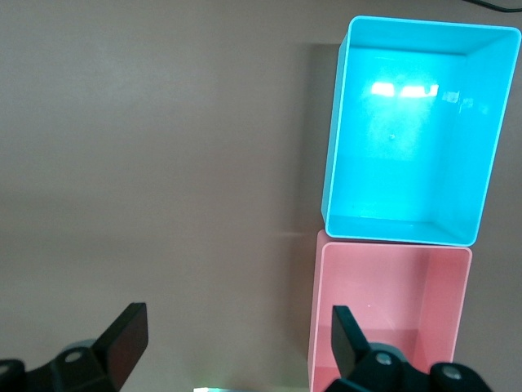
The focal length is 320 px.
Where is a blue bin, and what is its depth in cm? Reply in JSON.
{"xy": [421, 93], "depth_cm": 55.0}
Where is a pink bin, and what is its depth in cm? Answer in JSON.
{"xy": [403, 290], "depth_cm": 62.0}
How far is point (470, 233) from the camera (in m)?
0.51
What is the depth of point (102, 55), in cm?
53.9
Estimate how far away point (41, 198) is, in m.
0.59
